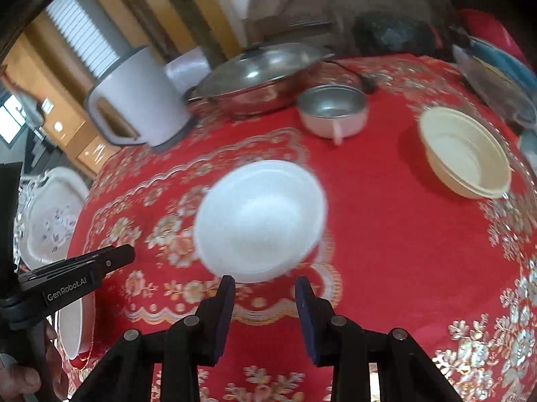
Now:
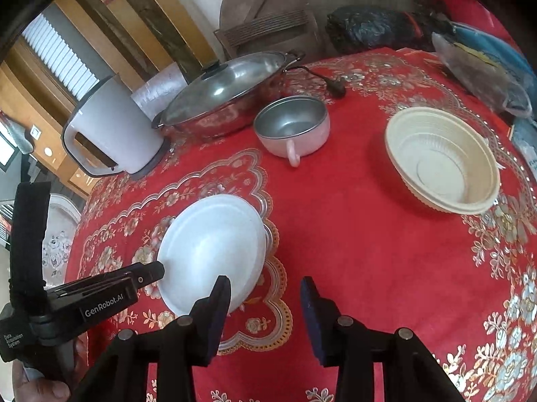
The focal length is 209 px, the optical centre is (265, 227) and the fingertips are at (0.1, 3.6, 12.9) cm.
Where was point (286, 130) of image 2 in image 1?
[329, 112]
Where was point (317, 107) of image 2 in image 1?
[357, 97]
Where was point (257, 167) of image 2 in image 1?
[297, 144]
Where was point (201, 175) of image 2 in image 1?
[237, 148]
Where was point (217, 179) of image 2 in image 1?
[255, 152]
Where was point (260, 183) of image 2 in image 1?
[302, 158]
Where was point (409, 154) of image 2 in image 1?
[435, 147]
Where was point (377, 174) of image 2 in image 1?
[409, 161]
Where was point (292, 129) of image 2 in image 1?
[335, 113]
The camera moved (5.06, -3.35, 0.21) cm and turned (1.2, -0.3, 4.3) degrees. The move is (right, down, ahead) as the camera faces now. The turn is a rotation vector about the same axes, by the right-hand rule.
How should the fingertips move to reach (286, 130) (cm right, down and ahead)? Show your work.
Match in image 1: (329, 112)
Lens distortion: too large to triangulate
Estimated depth ≈ 28.9 cm
Right of the camera ≈ 3.2 cm
Down from the camera ≈ -14.7 cm
Offset = (right, down, depth) - fingertips = (3.2, -14.7, 28.9) - (0.1, 3.6, 12.9) = (3.1, -18.3, 16.0) cm
Between the fingers? no
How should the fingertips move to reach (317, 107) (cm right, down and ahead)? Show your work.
Match in image 1: (357, 97)
Lens distortion: too large to triangulate
Estimated depth ≈ 24.8 cm
Right of the camera ≈ 7.2 cm
Down from the camera ≈ -16.6 cm
Offset = (right, down, depth) - fingertips = (7.2, -16.6, 24.8) - (0.1, 3.6, 12.9) = (7.1, -20.2, 11.9) cm
Between the fingers? no
